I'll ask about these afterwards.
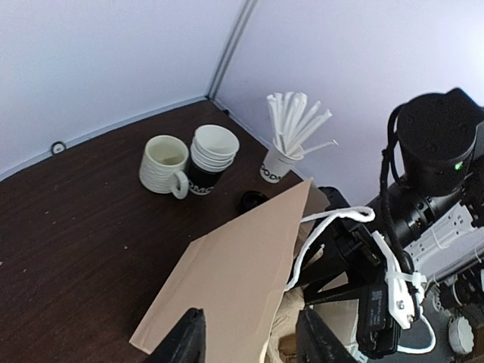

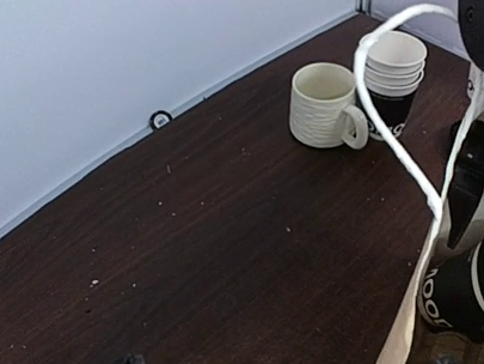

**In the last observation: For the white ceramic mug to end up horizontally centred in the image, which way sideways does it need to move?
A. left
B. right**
A

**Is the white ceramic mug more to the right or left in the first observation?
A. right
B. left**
B

